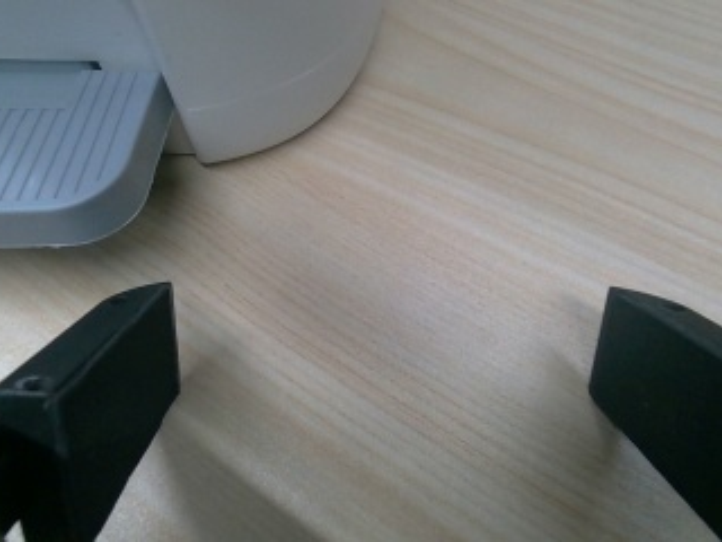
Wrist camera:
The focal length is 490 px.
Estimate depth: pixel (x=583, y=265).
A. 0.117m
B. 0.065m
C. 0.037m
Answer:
A
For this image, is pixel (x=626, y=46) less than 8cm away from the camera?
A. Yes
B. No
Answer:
B
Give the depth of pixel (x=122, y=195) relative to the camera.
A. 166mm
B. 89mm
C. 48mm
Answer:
B
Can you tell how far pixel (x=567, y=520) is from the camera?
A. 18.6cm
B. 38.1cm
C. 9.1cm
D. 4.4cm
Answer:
C
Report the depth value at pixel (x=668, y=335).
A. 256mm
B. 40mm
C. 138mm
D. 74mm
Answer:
D
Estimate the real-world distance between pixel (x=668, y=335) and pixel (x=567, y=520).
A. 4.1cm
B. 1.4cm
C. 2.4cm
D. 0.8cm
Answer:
A
